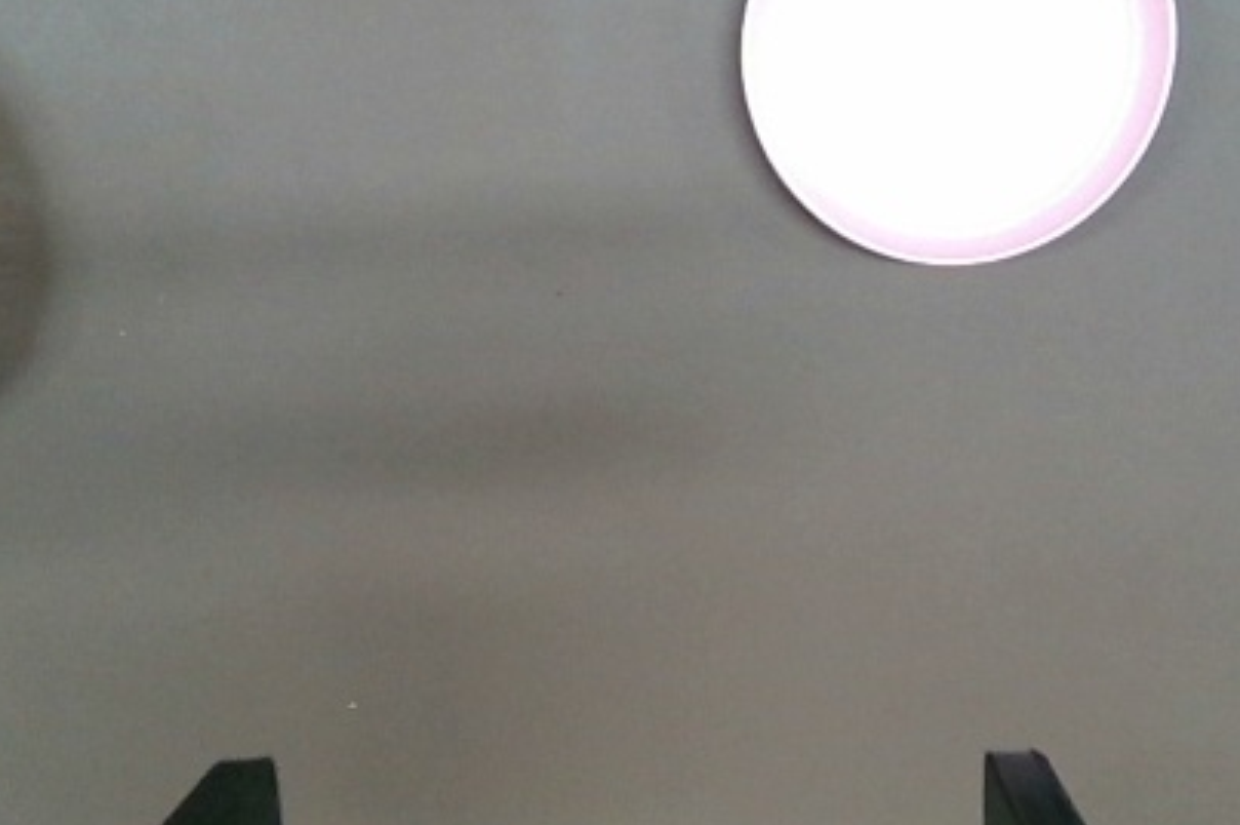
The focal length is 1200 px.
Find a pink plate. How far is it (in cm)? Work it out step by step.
Location: (961, 10)
Opposite edges: (743, 43), (1173, 43)
Size in the image = 1173 − 743 = 430 px
True size ≈ 19.7 cm
Depth = focal length × true size / size in the image = 1200 × 19.7 / 430 = 55.0 cm
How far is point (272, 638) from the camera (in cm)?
65.6
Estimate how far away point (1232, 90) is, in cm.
56.4
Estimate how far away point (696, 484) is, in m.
0.623
